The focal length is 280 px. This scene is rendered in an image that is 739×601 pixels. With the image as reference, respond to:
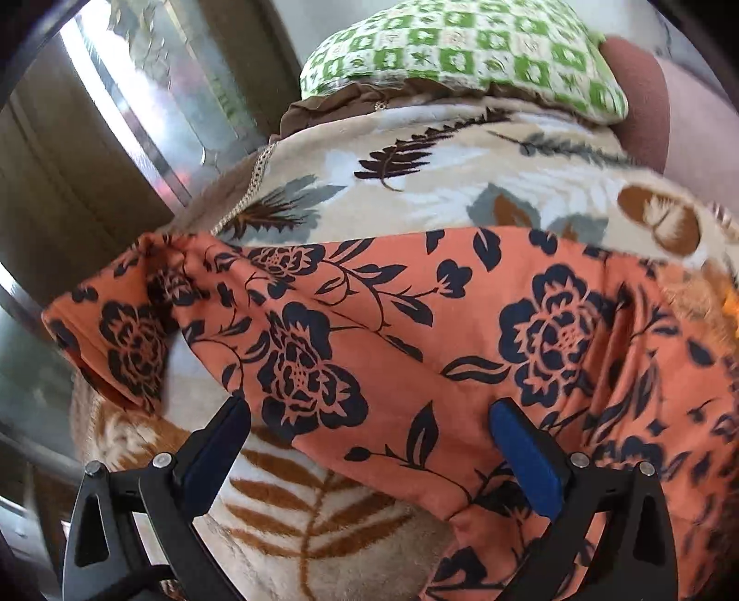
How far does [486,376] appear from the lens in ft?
0.418

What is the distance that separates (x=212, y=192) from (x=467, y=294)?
34.6 cm

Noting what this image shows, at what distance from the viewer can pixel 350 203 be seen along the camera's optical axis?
9.56 inches

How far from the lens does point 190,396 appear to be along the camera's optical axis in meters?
0.175

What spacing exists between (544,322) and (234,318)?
0.653 feet

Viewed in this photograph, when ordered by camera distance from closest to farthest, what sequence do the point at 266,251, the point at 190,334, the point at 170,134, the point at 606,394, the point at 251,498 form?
the point at 606,394 → the point at 251,498 → the point at 190,334 → the point at 266,251 → the point at 170,134

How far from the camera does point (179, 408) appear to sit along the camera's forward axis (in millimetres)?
171

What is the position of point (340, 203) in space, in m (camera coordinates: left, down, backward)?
(0.027, -0.105, -0.247)

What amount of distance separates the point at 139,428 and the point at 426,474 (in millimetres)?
230

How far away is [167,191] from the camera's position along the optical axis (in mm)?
554

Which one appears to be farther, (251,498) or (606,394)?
(251,498)

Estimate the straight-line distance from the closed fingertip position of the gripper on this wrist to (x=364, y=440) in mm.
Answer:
24

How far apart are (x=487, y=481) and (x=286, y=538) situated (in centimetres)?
10.6

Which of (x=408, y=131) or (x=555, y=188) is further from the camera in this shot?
(x=408, y=131)

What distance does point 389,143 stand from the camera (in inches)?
10.47

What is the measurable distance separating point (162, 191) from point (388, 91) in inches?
24.88

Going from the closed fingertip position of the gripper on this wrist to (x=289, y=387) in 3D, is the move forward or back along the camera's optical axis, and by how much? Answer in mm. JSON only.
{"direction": "forward", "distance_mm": 22}

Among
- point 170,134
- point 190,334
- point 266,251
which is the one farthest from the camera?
point 170,134

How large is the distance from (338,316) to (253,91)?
0.880 meters

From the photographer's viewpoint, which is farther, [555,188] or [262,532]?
[555,188]

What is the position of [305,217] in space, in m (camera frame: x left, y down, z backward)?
(0.061, -0.095, -0.251)

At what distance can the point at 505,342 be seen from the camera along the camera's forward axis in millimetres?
132

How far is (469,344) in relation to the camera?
0.137 metres

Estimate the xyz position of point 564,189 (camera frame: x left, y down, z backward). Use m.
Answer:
(-0.176, -0.114, -0.190)

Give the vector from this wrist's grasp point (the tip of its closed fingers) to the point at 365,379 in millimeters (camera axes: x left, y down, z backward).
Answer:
(2, -5, -2)

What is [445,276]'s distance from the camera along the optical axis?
0.531 feet

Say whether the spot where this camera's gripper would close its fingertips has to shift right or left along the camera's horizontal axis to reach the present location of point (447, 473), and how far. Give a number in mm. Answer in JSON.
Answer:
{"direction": "right", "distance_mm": 34}
